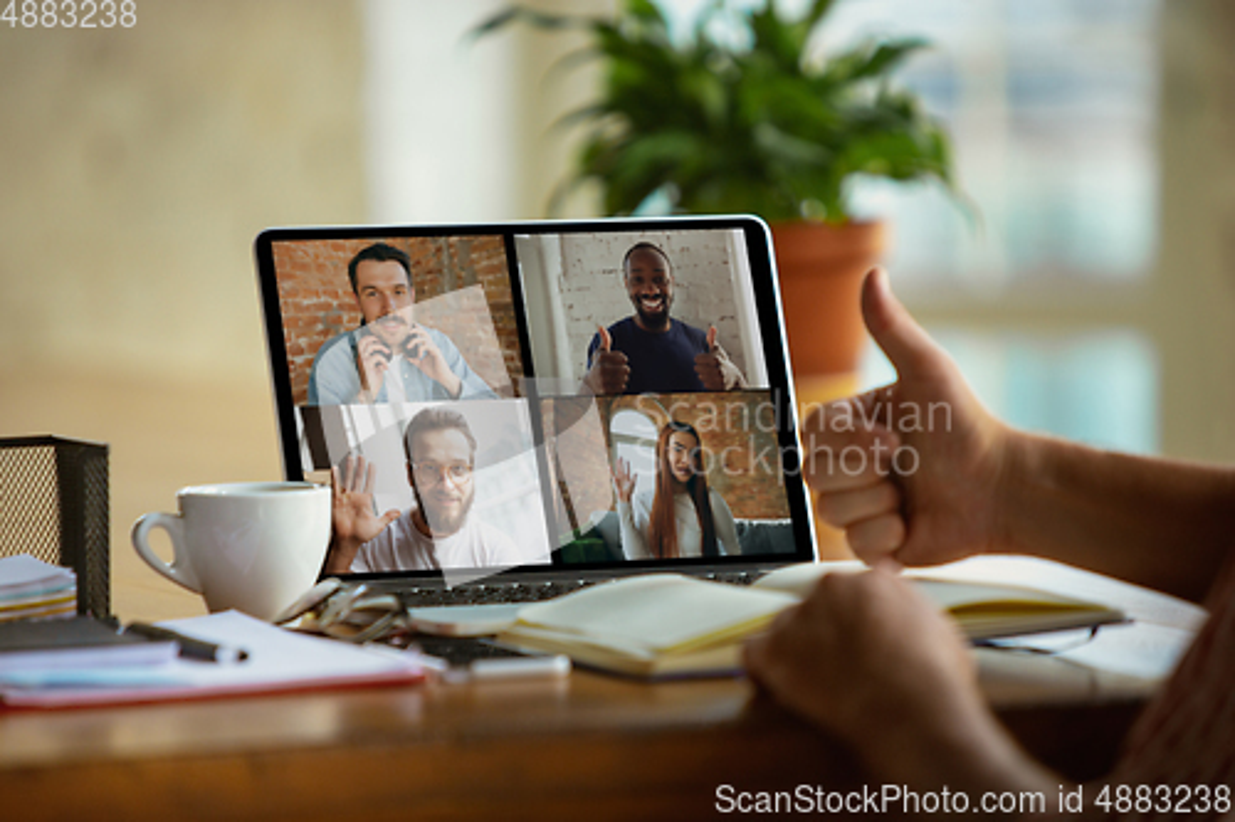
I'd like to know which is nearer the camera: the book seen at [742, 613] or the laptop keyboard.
the book

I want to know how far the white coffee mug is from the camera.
~861 mm

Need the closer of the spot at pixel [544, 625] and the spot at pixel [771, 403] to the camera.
the spot at pixel [544, 625]

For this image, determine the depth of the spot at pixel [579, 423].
~955 mm

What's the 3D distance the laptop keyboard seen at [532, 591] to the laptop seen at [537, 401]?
~112 mm

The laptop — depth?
~958 mm

